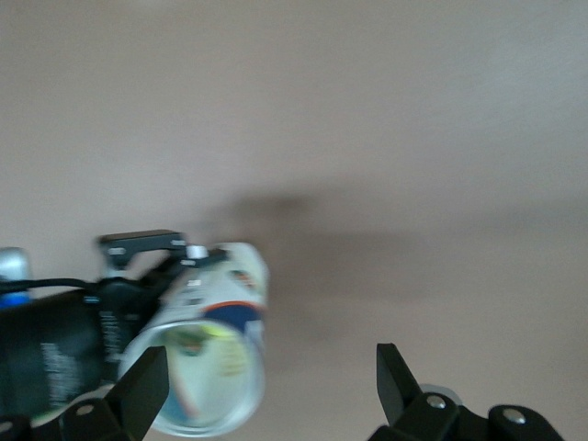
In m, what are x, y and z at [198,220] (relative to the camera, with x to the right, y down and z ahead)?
(-0.119, -0.001, 0.436)

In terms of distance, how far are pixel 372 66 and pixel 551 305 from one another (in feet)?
0.977

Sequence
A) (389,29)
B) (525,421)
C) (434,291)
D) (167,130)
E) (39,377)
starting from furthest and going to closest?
(167,130) > (434,291) > (389,29) > (39,377) > (525,421)

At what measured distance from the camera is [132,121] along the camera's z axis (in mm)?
435

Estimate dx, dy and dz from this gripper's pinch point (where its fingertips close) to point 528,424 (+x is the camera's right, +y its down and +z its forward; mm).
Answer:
(71, -7, -72)

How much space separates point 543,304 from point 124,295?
0.386 metres

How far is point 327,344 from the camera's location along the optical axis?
1.387ft

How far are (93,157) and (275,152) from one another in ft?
0.818

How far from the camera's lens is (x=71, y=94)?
450 mm

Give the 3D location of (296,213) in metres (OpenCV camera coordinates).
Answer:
(0.000, -0.009, 0.402)

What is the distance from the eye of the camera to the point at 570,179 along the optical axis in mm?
327

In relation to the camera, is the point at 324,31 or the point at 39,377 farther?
the point at 324,31

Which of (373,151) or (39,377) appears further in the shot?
(373,151)

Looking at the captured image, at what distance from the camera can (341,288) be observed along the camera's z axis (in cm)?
40.5

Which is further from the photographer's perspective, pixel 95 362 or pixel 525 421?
pixel 95 362

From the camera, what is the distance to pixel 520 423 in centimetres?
9.2

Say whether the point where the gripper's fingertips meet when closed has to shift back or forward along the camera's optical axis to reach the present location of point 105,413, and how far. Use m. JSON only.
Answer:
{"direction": "back", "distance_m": 0.062}

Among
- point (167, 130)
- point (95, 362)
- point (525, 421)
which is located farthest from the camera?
point (167, 130)

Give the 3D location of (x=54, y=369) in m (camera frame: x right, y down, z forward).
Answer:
(-0.143, 0.087, 0.208)

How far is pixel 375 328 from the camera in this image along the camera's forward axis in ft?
1.323

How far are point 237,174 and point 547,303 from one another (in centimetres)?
35.2

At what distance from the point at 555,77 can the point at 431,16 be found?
0.124 m

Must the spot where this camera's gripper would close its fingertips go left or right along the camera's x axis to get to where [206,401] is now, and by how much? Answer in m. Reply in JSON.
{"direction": "left", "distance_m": 0.048}

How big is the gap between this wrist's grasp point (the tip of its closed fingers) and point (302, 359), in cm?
29.3

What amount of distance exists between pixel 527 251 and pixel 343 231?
0.183 metres

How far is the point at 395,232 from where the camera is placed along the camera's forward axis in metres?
0.378

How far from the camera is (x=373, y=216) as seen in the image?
1.249 feet
